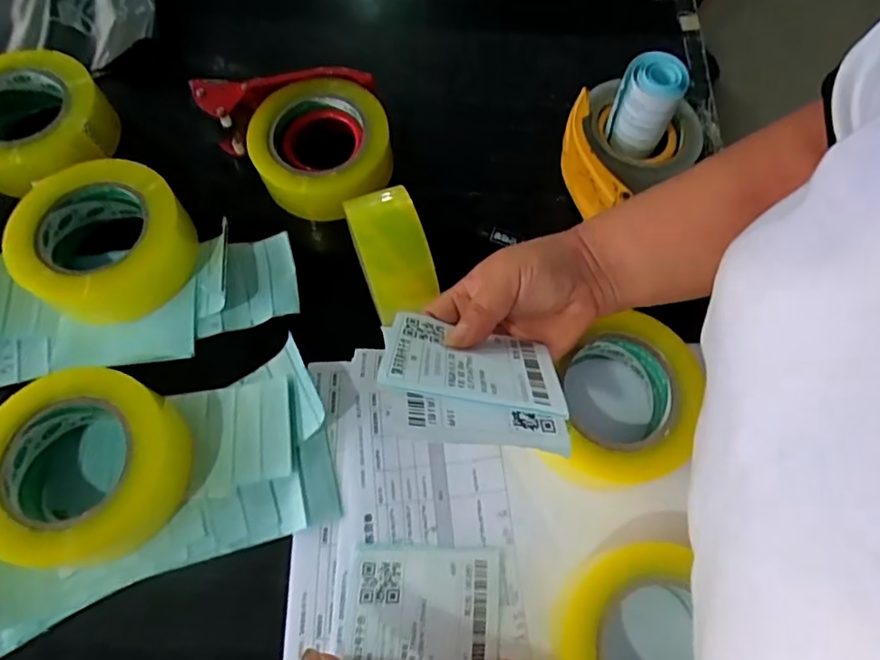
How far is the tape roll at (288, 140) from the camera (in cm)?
51.9
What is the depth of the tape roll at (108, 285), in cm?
47.0
